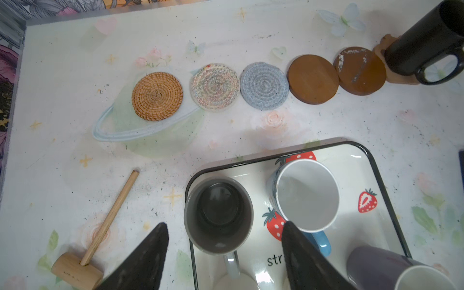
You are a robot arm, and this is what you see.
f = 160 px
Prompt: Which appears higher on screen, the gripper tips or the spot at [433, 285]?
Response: The gripper tips.

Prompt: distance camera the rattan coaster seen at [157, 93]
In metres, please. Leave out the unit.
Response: 0.349

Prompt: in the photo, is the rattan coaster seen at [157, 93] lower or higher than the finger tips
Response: Higher.

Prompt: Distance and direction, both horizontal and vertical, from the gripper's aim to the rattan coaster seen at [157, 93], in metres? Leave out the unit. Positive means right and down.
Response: (-0.143, -0.015)

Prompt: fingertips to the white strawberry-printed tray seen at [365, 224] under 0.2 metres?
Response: No.

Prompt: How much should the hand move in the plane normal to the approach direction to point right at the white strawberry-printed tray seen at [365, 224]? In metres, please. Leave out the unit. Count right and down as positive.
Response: (0.250, 0.168)

